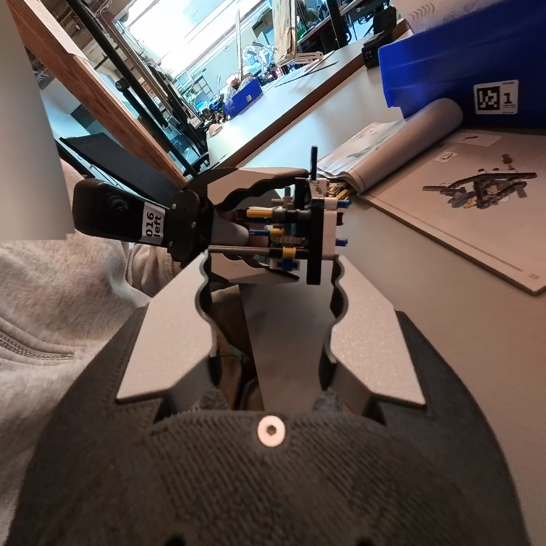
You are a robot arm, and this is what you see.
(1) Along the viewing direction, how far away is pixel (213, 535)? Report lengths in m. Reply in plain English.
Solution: Measured from the camera, pixel (213, 535) is 0.037 m away.
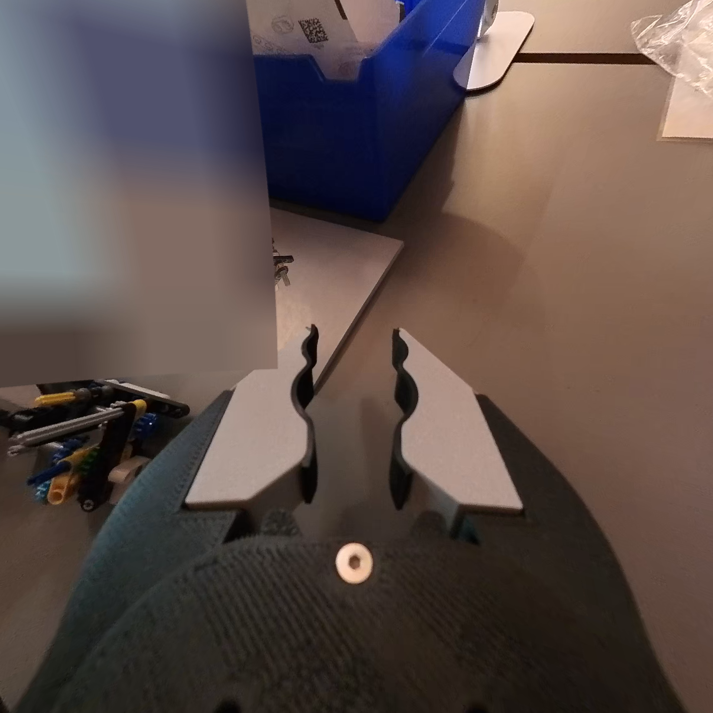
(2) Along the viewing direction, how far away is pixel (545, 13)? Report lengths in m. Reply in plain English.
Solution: Measured from the camera, pixel (545, 13) is 0.334 m away.
